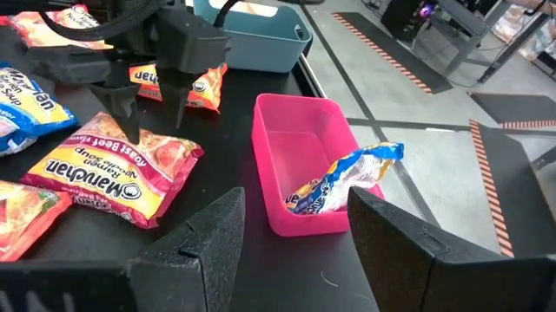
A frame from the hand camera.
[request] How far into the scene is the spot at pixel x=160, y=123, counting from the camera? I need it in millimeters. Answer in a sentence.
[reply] The range from the camera to the spot at pixel x=160, y=123 is 385 millimeters.
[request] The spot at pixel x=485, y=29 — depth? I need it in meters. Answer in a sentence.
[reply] Seen from the camera, the spot at pixel x=485, y=29 lies at a depth of 2.651 meters.
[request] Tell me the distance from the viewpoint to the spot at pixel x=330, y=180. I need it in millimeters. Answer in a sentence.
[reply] The spot at pixel x=330, y=180 appears at a camera distance of 252 millimeters.
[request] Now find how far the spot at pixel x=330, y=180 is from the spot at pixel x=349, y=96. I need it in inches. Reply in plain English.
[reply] Straight-line distance, the spot at pixel x=349, y=96 to the spot at pixel x=330, y=180: 81.4 inches.
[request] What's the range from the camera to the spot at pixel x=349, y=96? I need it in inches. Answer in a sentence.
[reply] The depth of the spot at pixel x=349, y=96 is 86.5 inches.
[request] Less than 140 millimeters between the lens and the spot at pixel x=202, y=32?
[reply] no
